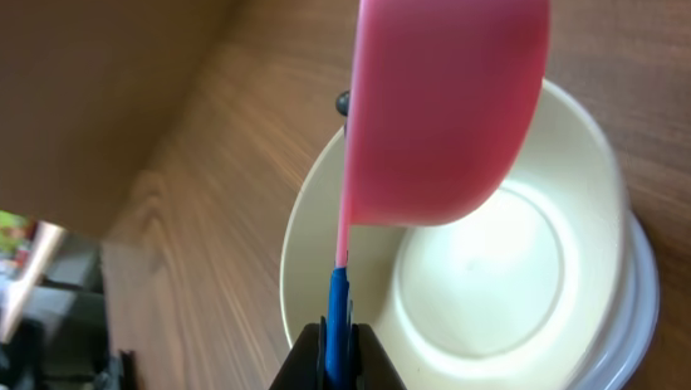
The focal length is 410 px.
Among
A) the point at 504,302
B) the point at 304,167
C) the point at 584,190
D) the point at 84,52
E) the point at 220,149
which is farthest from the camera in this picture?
the point at 84,52

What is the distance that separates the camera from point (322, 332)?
86 mm

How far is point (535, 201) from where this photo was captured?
0.679ft

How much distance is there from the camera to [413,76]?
0.07 meters

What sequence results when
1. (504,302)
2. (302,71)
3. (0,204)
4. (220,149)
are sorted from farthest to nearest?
(0,204) → (220,149) → (302,71) → (504,302)

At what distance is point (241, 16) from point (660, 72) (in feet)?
2.24

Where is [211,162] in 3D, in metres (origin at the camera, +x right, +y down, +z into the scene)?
(-0.203, -0.048, 0.613)

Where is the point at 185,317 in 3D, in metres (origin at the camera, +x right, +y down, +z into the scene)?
(-0.202, 0.154, 0.508)

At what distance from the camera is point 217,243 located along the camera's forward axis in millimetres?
512

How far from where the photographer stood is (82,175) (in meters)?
0.81

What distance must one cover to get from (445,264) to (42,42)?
31.16 inches

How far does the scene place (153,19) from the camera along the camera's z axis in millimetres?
751

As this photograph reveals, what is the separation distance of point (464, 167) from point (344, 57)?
39.8 cm

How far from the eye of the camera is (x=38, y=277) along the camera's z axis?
1.89 m

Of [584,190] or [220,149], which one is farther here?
[220,149]

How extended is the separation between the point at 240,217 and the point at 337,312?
43.5 centimetres

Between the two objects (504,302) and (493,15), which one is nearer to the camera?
(493,15)

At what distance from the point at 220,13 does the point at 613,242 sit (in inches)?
33.12

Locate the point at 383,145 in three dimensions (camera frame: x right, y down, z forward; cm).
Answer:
(0.7, -1.0, 8.0)

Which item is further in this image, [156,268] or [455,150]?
[156,268]

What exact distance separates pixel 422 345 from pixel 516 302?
0.186ft

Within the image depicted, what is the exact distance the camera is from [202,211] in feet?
1.89

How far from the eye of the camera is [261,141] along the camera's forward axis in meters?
0.52
